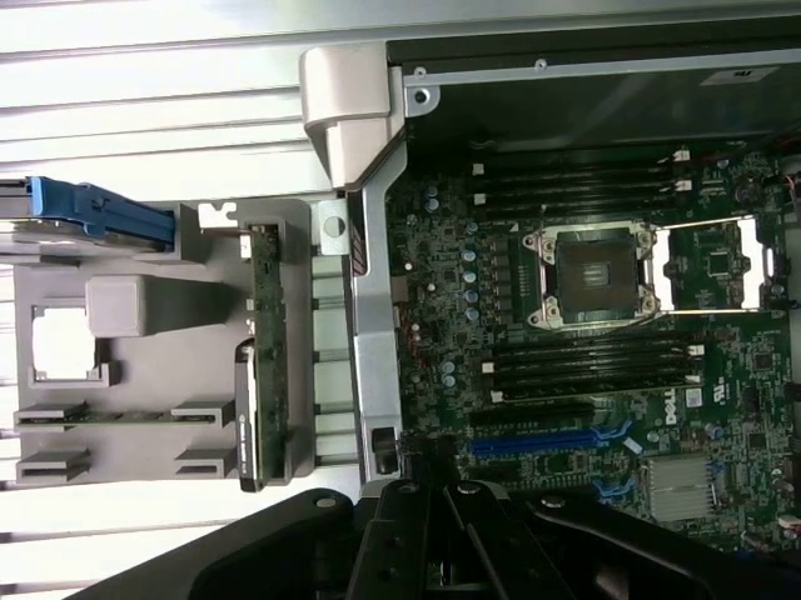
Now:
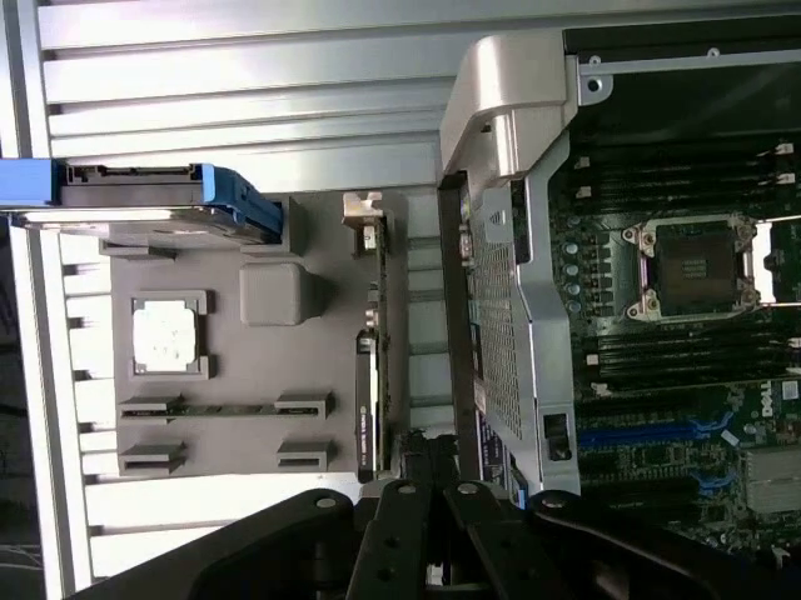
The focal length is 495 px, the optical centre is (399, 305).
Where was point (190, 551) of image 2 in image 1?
on the gripper
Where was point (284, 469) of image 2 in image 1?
[184, 476]
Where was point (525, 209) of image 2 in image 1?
[363, 220]
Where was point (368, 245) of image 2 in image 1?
[244, 255]
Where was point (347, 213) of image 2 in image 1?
[203, 224]
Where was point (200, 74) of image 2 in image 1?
[104, 81]
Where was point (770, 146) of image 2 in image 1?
[669, 153]
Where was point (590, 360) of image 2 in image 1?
[485, 368]
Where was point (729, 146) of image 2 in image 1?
[629, 153]
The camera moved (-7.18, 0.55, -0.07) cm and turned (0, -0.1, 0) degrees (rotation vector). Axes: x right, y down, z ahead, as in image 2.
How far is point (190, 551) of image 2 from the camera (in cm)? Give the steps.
Match in image 1: it moves with the camera, so can't triangulate
Depth by eye ≈ 8.3 cm
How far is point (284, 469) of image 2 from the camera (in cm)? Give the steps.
Match in image 1: (184, 476)
Lens distortion: small
Corrected for the turn = (184, 476) rotated by (0, 0.1, 0) degrees = (185, 476)
Shift in x = 185 - 284 = -99 px
Pixels from centre = 185 - 399 = -214 px
Depth = (focal length * move right - pixels from centre * move ahead) / shift = (495 * (-7.18) - (-214) * (-0.07)) / (-99) = (-3554.1 - 14.98) / (-99) = -3569.08 / (-99) = 36.1 cm
